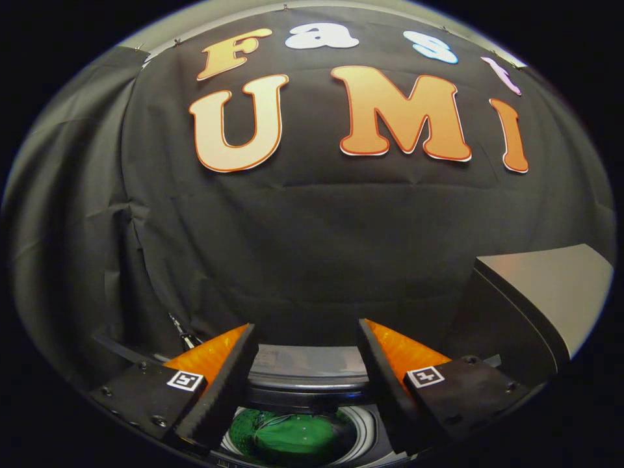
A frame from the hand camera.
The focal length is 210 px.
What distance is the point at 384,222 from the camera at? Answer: 53.8 centimetres
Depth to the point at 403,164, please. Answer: 47.9 centimetres
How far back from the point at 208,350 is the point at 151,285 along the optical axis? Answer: 47.8 centimetres
